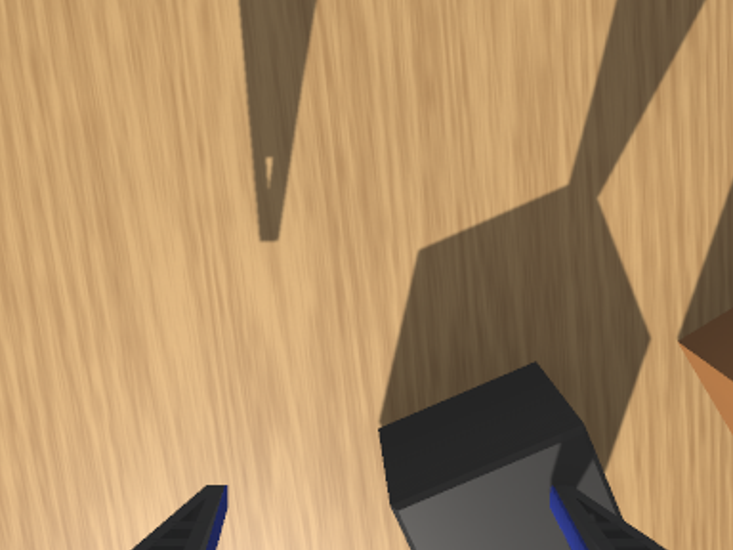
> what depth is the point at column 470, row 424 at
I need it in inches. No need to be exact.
7 inches
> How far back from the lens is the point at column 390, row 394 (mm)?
209 millimetres
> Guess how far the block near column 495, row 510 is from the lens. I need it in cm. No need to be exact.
17 centimetres
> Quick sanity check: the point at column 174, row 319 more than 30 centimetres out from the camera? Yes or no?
no
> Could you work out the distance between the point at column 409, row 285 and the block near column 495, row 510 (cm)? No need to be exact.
6 centimetres
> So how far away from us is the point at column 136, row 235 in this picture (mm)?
198 millimetres
